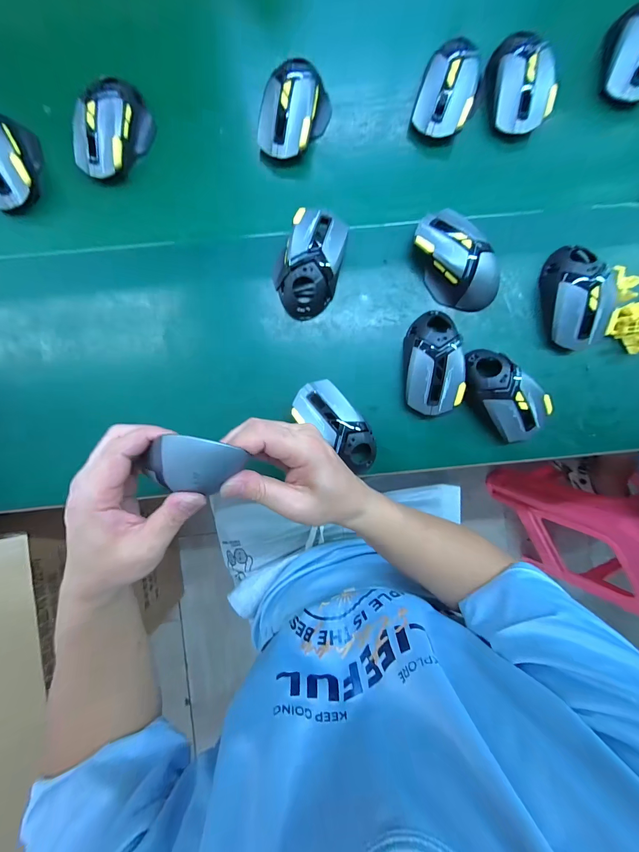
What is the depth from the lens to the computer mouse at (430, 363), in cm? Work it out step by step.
Opposite edges: (434, 310), (433, 417)
Physical size parallel to the image plane ≈ 12.3 cm
Apparent size = √((434 - 433)² + (417 - 310)²) = 107 px
Focal length ≈ 310 px
Distance from the camera = focal length × physical size / apparent size = 310 × 12.3 / 107 = 35.6 cm
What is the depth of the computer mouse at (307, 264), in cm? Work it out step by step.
Opposite edges: (324, 211), (296, 320)
Physical size parallel to the image plane ≈ 12.8 cm
Apparent size = √((324 - 296)² + (320 - 211)²) = 113 px
Distance from the camera = focal length × physical size / apparent size = 310 × 12.8 / 113 = 35.1 cm
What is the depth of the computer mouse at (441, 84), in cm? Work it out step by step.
Opposite edges: (464, 37), (431, 143)
Physical size parallel to the image plane ≈ 12.9 cm
Apparent size = √((464 - 431)² + (143 - 37)²) = 111 px
Distance from the camera = focal length × physical size / apparent size = 310 × 12.9 / 111 = 36.0 cm
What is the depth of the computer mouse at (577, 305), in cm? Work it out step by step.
Opposite edges: (576, 245), (576, 351)
Physical size parallel to the image plane ≈ 12.3 cm
Apparent size = 351 - 245 = 106 px
Distance from the camera = focal length × physical size / apparent size = 310 × 12.3 / 106 = 36.0 cm
